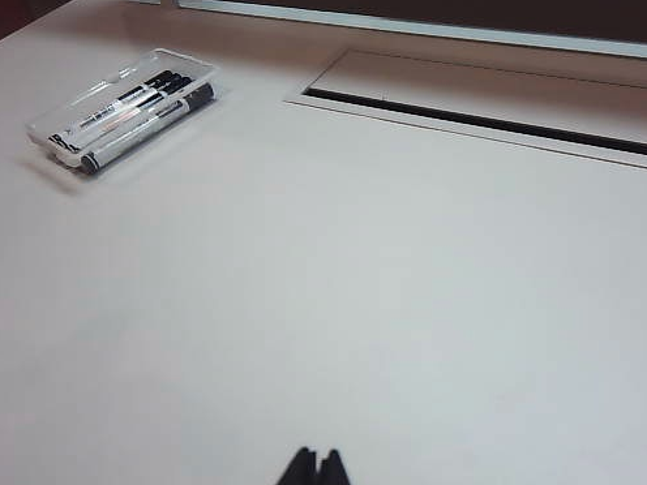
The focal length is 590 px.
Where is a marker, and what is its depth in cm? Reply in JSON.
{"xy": [115, 147], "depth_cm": 53.6}
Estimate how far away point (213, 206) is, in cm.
47.8
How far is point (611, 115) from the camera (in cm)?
49.0
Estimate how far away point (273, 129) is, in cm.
55.0
